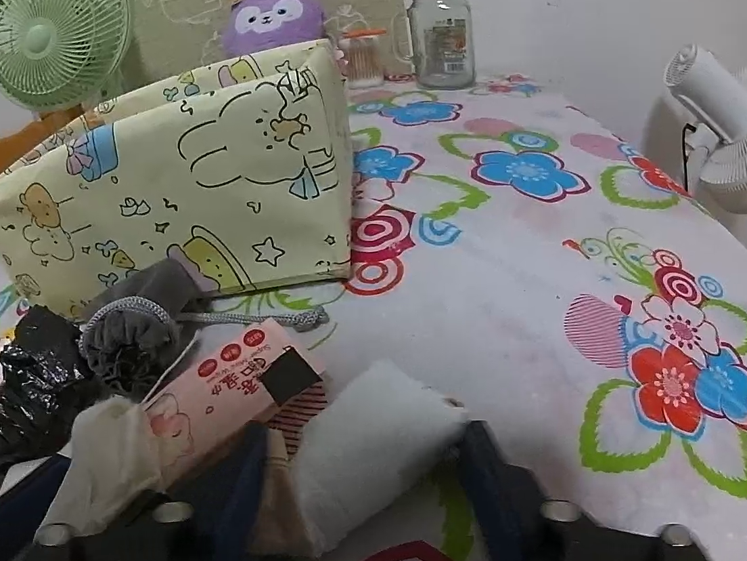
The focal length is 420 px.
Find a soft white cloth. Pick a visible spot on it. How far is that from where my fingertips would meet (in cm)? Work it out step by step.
Where the fingertips would meet: pixel (369, 440), depth: about 12.9 cm
Soft white cloth: pixel (381, 434), depth: about 11.0 cm
Forward = object depth - fingertip depth = 11.0 - 12.9 = -1.9 cm
Right of the fingertips: about 0.3 cm
Down from the fingertips: about -0.7 cm
Distance = sqrt(forward^2 + right^2 + down^2) = sqrt((-1.9)^2 + 0.3^2 + (-0.7)^2) = 2.0 cm
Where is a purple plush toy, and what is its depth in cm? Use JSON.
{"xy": [280, 12], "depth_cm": 41.0}
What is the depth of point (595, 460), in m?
0.113
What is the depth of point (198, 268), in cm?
17.9
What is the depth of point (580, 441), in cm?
11.9
